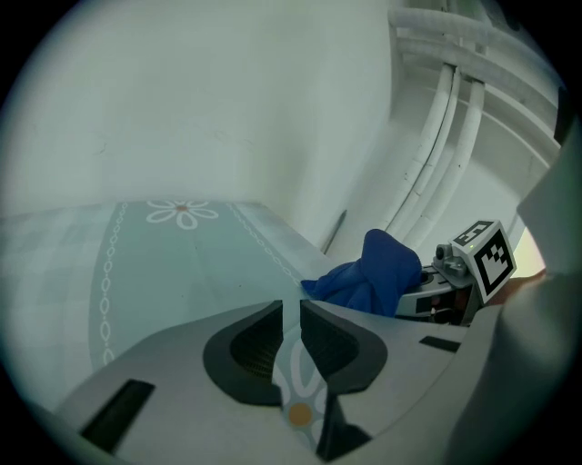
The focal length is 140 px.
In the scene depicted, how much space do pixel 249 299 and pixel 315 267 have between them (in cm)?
15.2

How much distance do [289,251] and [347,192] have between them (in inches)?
30.09

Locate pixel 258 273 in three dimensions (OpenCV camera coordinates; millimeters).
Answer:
(-50, 62, 203)

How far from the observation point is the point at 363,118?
518 mm

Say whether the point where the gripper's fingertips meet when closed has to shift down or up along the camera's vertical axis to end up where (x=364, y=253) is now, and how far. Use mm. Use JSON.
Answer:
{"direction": "up", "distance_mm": 28}

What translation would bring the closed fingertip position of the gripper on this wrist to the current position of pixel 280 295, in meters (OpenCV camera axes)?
(-0.024, 0.036, 0.076)

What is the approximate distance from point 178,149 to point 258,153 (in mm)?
204

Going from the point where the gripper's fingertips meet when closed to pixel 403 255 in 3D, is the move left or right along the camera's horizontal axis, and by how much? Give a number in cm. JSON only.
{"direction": "right", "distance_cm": 11.5}

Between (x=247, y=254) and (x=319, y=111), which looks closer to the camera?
(x=247, y=254)

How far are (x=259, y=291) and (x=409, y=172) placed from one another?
799 millimetres

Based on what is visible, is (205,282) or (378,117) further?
(378,117)

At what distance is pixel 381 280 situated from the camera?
0.134 metres

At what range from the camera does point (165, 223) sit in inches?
7.57

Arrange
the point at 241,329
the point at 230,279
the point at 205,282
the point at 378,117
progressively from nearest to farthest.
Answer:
the point at 241,329, the point at 205,282, the point at 230,279, the point at 378,117

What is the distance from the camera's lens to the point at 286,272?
9.01 inches

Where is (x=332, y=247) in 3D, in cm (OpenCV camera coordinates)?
(33.0, 11.2, 108.1)

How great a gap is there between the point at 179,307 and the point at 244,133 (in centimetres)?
37.5

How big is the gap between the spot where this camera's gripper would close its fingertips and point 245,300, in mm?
88

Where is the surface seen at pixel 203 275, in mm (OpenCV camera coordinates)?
(-116, 55, 158)

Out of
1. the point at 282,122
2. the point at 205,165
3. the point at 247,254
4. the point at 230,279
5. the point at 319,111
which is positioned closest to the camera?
the point at 230,279

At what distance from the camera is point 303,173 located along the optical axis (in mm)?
507

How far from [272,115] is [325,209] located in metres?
0.582

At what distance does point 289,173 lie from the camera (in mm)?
463

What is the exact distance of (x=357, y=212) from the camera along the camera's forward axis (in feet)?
3.012

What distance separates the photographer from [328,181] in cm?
64.9

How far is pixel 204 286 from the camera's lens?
0.484ft
